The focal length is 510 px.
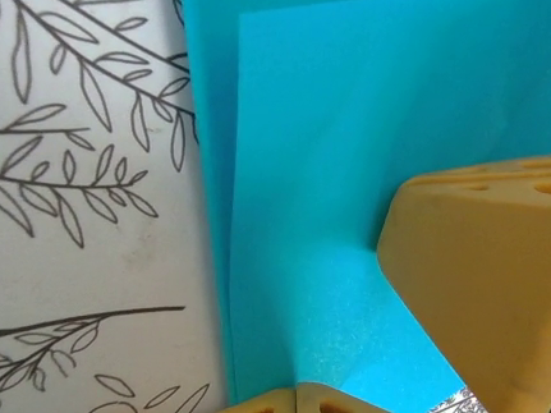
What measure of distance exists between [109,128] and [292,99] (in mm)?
25

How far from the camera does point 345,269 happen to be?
89 mm

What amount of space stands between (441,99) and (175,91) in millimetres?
50

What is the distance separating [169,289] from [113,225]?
0.043 ft

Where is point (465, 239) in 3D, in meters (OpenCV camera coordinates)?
(0.029, 0.005, 0.075)

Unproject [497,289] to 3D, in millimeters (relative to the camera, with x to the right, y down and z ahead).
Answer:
(31, 12, 69)

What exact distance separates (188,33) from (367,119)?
0.032 metres

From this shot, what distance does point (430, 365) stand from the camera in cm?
11.5

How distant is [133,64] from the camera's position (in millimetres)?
60

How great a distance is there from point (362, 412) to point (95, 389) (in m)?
0.040

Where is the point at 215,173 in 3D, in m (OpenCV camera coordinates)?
(-0.008, -0.004, 0.069)

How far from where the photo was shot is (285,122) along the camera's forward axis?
0.072 metres

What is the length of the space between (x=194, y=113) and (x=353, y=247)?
38 mm

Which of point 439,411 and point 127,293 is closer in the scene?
point 127,293

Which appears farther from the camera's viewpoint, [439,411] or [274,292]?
[439,411]

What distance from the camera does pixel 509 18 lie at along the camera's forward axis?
0.094 m

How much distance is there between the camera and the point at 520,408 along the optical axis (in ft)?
0.218

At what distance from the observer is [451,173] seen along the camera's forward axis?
92 mm

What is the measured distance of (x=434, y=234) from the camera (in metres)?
0.080

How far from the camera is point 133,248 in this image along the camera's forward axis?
0.067 meters
